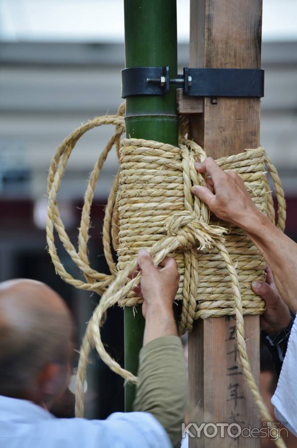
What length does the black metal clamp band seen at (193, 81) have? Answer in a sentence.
I'd put the black metal clamp band seen at (193, 81) at 0.32 m.
